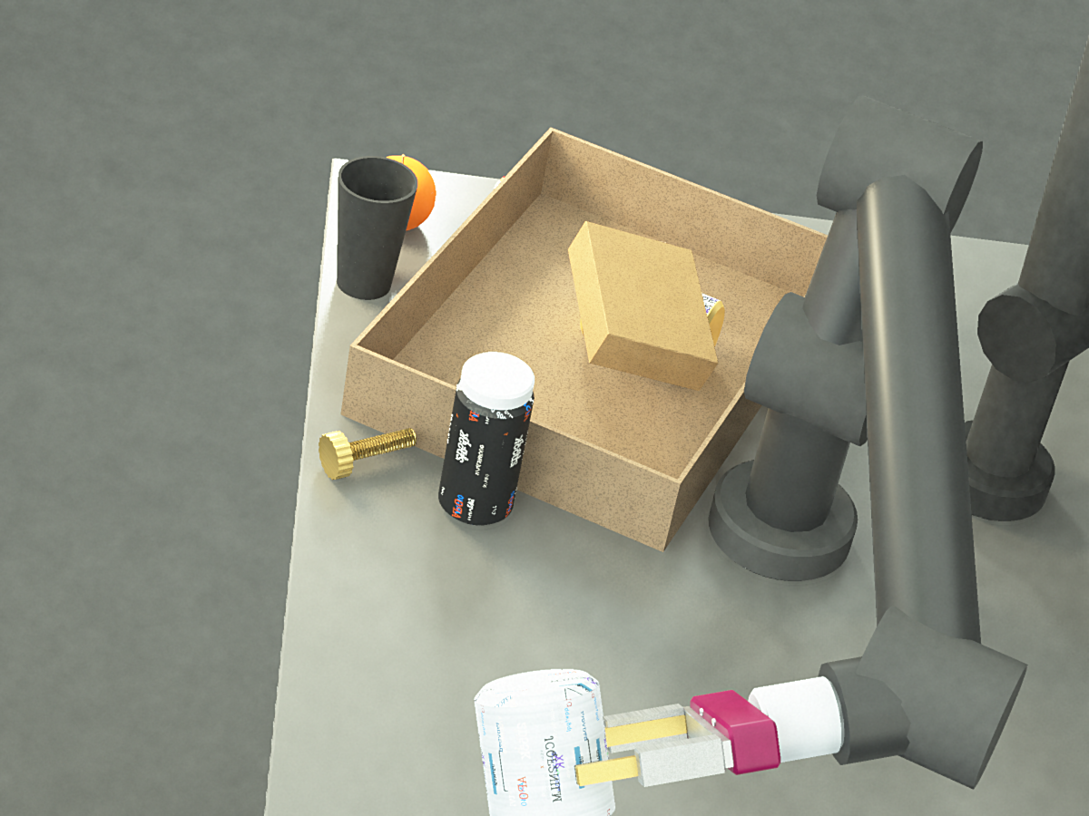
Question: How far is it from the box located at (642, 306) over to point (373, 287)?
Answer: My estimate is 0.9 feet.

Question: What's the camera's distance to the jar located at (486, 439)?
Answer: I'd estimate 6.9 feet.

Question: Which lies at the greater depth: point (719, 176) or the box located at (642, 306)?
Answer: Point (719, 176).

